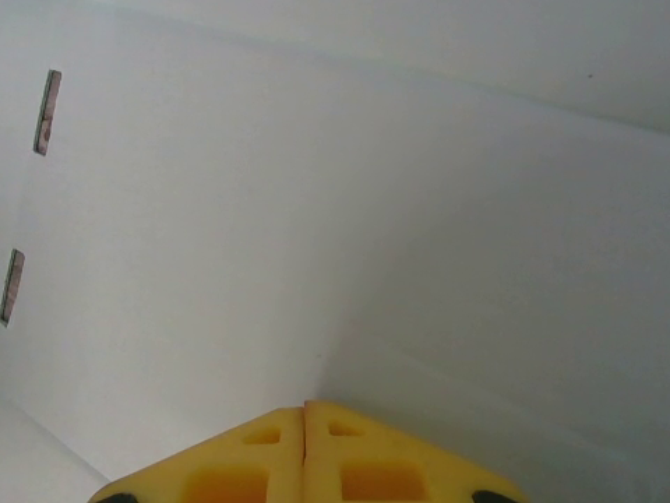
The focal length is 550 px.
The estimated depth of point (272,207) from the camera is 10cm.
The distance separating point (649,193) and point (475,3) is roughly 4cm.
As the crow flies, point (239,169) to point (7,42) is 8cm.
From the viewpoint of this photo, point (627,125) is 8cm away.
The estimated depth of point (475,3) from the camera is 8cm.
